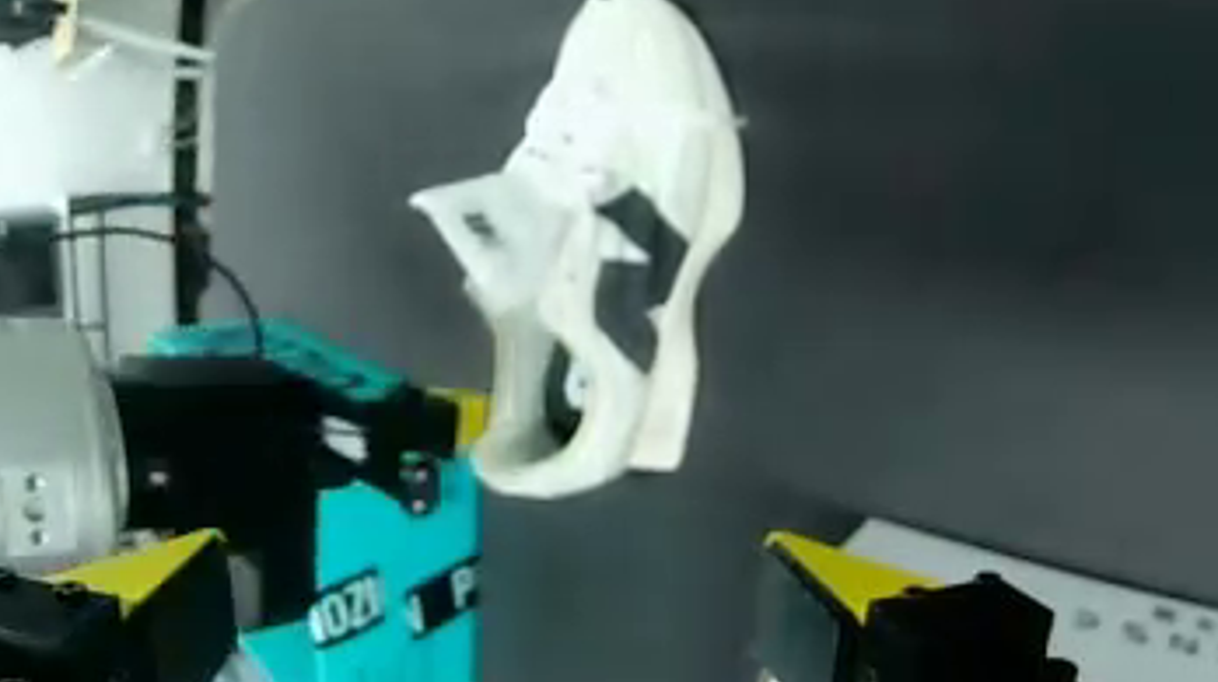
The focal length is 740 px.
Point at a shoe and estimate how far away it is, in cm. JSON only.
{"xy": [586, 246], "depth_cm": 37.5}
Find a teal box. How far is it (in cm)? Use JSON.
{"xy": [383, 648], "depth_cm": 53.4}
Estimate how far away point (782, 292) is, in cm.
37.6
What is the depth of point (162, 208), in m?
3.06
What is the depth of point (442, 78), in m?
0.58
